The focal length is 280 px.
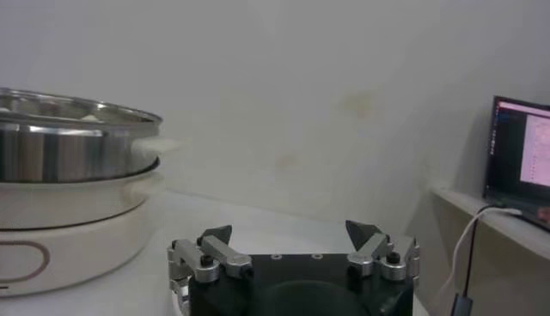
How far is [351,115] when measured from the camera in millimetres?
740

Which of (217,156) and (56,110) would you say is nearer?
(56,110)

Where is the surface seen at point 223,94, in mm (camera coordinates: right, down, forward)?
(-138, -179, 732)

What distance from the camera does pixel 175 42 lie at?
2.327 ft

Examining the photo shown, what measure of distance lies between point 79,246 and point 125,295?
8.9 cm

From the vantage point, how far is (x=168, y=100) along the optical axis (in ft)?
2.410

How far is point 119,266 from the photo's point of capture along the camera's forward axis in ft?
1.405

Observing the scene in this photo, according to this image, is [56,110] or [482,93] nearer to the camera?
[56,110]

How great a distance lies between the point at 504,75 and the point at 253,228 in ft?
2.427

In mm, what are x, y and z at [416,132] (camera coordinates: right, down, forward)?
(368, -81, 745)

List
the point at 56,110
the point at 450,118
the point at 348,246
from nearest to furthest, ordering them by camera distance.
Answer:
the point at 56,110 < the point at 348,246 < the point at 450,118

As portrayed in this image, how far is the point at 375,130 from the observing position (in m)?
0.746

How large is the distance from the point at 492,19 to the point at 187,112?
805mm

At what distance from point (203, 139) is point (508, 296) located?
96.7cm

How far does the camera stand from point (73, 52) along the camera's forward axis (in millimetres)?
712

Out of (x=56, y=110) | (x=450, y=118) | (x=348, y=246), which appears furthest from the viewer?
(x=450, y=118)

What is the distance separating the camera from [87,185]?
33.9cm

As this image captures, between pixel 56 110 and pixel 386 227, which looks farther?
pixel 386 227

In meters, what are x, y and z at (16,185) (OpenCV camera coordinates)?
(-0.278, 0.023, 0.299)

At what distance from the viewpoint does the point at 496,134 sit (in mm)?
693

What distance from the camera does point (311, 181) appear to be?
77.2cm

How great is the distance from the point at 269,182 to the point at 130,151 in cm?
43.6

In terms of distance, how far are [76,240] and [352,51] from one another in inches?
27.01
